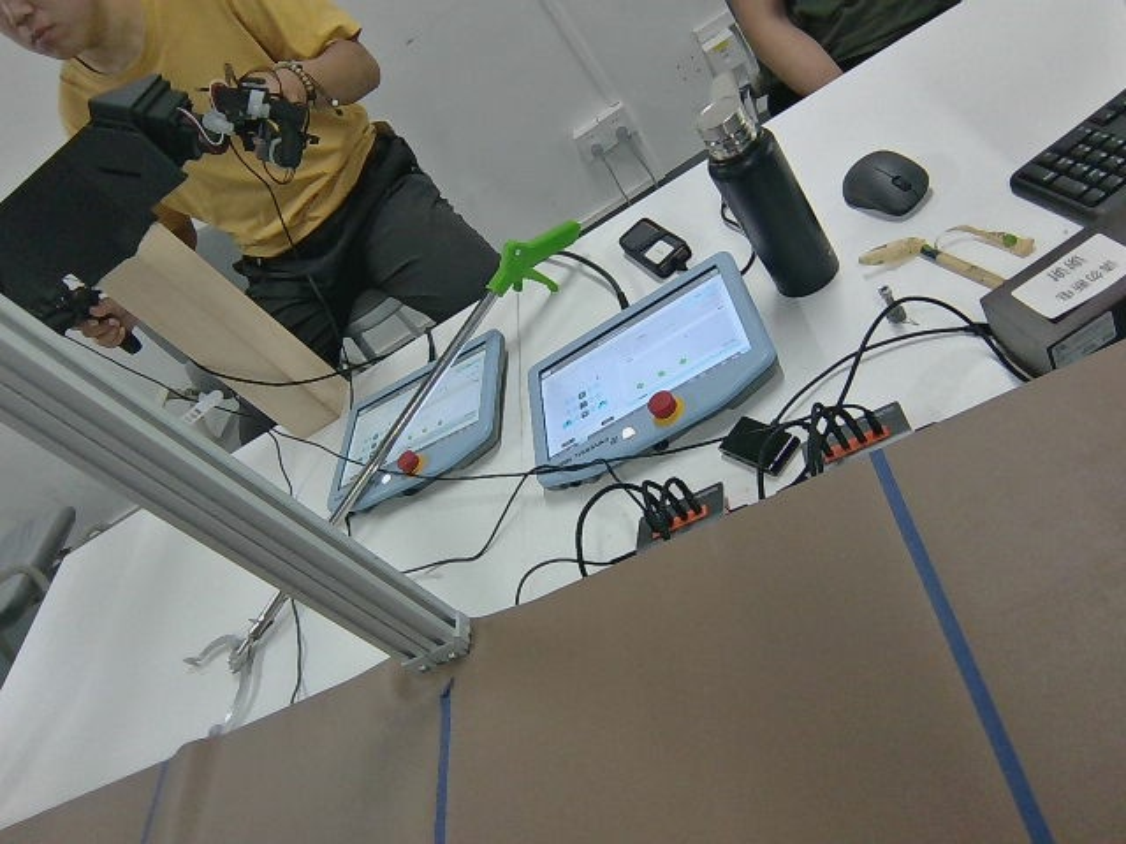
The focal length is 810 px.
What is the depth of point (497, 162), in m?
2.435
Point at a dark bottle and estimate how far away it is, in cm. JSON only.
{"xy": [748, 167], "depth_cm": 77.9}
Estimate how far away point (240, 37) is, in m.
1.411
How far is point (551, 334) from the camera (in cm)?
113.4
